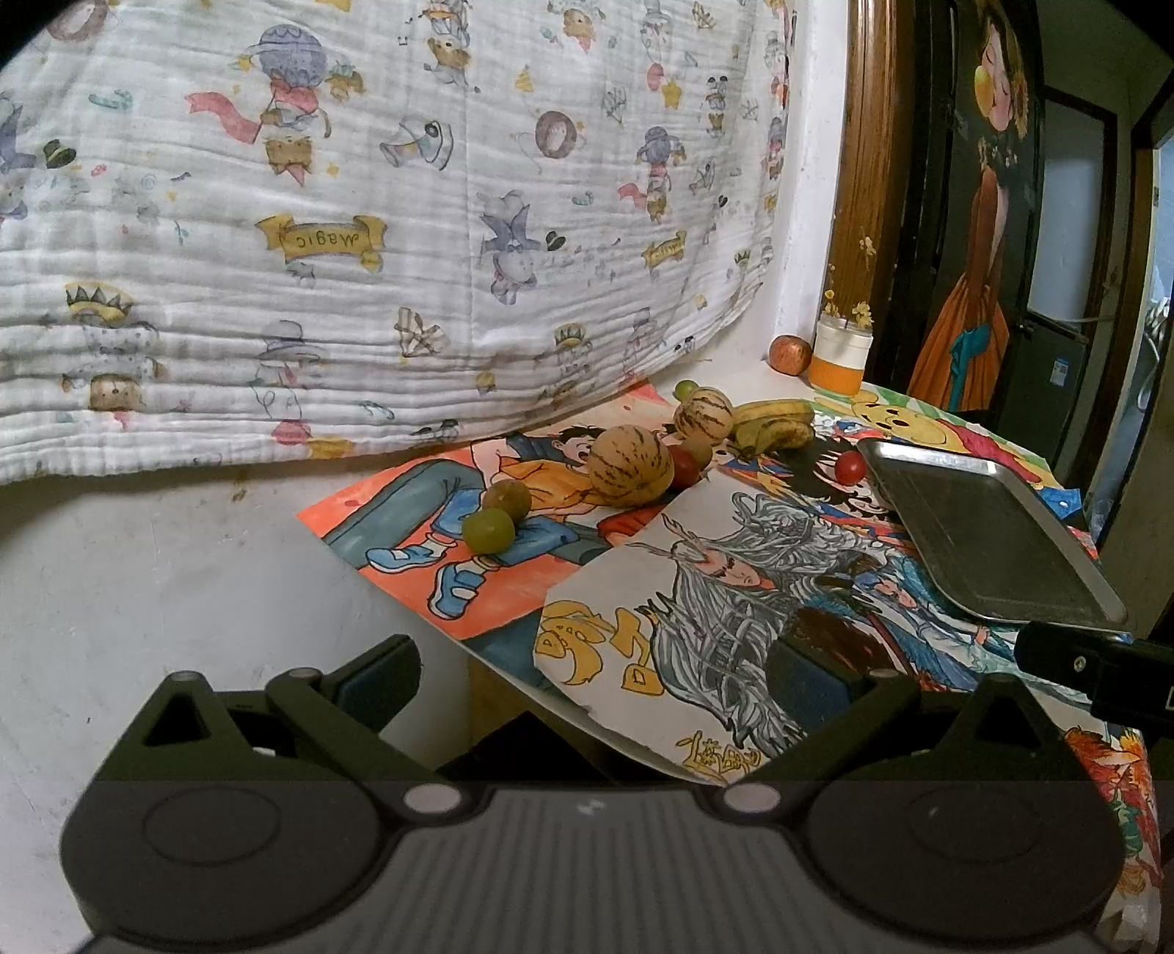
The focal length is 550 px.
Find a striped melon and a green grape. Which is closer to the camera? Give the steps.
Striped melon: at (629, 465), depth ≈ 32.5 cm
Green grape: at (486, 531), depth ≈ 28.2 cm
Depths: 28.2 < 32.5
Answer: green grape
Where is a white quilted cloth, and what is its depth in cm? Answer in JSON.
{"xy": [283, 230], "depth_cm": 20.7}
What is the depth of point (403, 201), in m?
0.251
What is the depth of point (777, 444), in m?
0.473
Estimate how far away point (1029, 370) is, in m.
1.368
